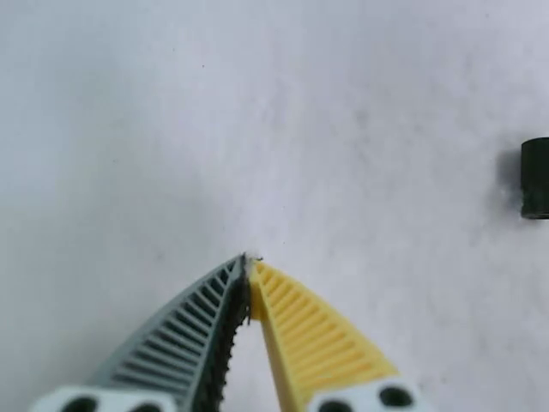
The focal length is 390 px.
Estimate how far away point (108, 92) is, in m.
0.20
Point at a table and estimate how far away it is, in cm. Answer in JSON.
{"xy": [172, 129], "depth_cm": 19.8}
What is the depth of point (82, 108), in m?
0.21
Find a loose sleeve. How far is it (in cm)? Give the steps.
Pixel: (533, 179)
Edge pixels: (534, 139), (534, 219)
Apparent size = 219 − 139 = 80 px
Actual size ≈ 3.4 cm
Depth = focal length × actual size ÷ apparent size = 390 × 3.4 ÷ 80 = 16.6 cm
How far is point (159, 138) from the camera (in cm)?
19.8
